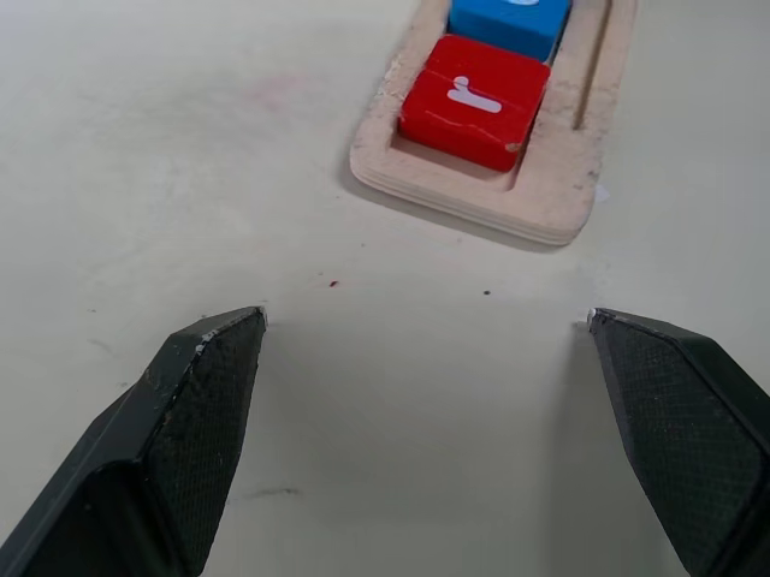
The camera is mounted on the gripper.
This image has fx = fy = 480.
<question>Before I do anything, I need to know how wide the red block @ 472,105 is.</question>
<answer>3.1 cm.</answer>
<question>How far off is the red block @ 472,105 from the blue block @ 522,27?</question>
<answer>3.3 cm.</answer>
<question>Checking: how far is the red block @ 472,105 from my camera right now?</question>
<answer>11.6 cm.</answer>
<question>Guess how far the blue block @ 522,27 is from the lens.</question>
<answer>12.8 cm.</answer>
